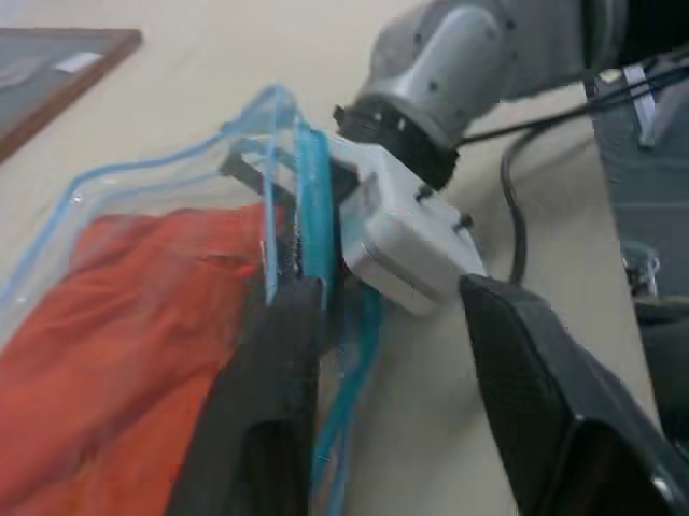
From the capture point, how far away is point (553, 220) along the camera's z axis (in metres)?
0.252

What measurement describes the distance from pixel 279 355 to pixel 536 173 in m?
0.261

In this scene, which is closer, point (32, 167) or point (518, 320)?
point (518, 320)

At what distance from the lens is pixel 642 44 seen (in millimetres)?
212

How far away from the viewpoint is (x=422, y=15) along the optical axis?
0.200 meters

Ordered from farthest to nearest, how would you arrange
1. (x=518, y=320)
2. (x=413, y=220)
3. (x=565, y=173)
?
(x=565, y=173)
(x=413, y=220)
(x=518, y=320)

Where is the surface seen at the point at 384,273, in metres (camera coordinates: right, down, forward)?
(0.013, 0.005, 0.140)

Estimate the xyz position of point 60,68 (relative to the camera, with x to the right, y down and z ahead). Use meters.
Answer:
(-0.321, -0.217, 0.474)

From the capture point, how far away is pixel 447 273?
0.139m

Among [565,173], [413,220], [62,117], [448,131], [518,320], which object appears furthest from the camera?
[62,117]

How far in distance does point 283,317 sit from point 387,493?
13.1cm

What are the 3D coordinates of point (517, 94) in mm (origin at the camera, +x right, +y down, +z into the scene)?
(92, -88, 224)

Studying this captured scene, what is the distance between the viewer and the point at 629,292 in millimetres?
219

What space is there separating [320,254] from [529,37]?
15.0 cm

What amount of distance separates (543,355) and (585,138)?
28.4 centimetres

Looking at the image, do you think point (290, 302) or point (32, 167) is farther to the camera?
point (32, 167)

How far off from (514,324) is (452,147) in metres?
0.149

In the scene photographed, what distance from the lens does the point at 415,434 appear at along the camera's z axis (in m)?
0.186

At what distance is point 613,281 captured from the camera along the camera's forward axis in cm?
22.4

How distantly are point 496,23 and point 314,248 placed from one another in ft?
0.455

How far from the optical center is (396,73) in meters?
0.199

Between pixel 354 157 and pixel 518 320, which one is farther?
pixel 354 157

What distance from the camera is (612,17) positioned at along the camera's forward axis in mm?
196
